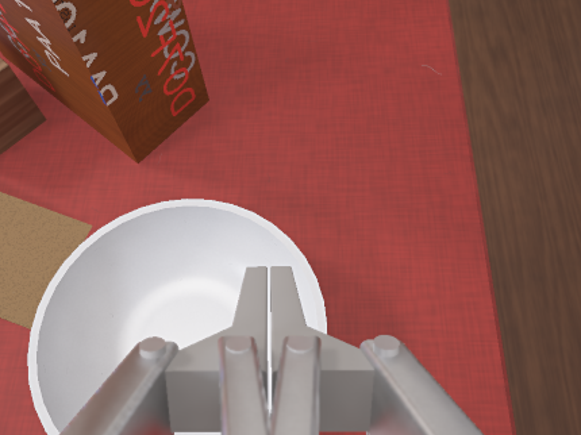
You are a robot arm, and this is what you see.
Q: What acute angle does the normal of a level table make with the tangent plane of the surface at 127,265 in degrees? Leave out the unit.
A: 47
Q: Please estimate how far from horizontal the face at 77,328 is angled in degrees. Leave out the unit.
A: 46
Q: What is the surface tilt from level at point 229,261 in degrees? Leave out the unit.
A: 36
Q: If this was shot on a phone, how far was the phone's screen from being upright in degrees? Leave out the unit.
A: 61
